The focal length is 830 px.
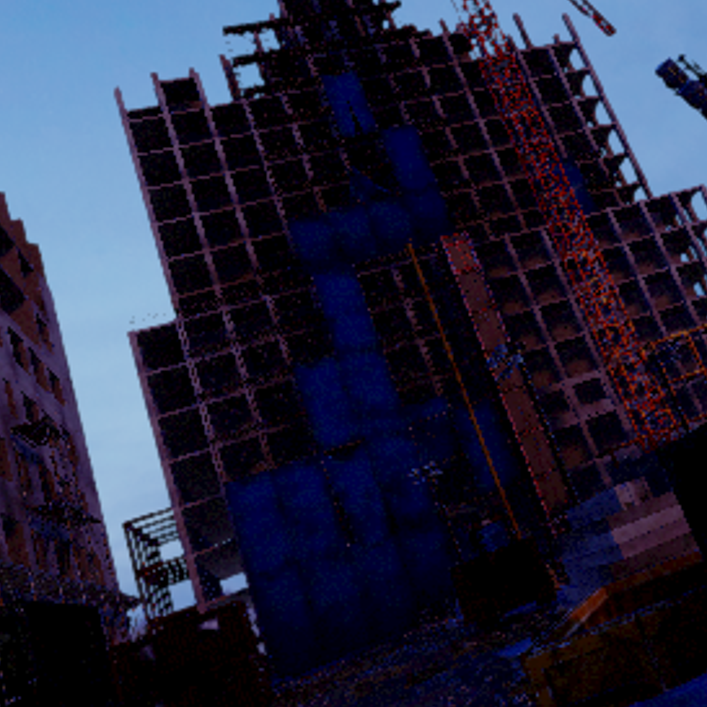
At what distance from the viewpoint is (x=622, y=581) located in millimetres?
9064

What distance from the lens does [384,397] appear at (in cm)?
7422

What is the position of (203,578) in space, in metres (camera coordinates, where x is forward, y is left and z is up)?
(75.10, 11.69, -18.93)

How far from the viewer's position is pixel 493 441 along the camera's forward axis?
73363 millimetres

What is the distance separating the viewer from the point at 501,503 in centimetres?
7760

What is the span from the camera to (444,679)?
22837 millimetres

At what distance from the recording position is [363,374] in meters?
74.8

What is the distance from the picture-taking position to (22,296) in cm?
5732

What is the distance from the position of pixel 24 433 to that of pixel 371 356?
3554cm

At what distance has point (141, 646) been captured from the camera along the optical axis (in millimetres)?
41833

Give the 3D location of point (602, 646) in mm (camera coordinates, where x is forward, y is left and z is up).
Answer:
(5753, -1800, -2064)

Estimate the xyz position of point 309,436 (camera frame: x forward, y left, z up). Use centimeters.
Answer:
(7467, 296, -708)

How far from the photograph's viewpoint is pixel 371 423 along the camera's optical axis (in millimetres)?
73484
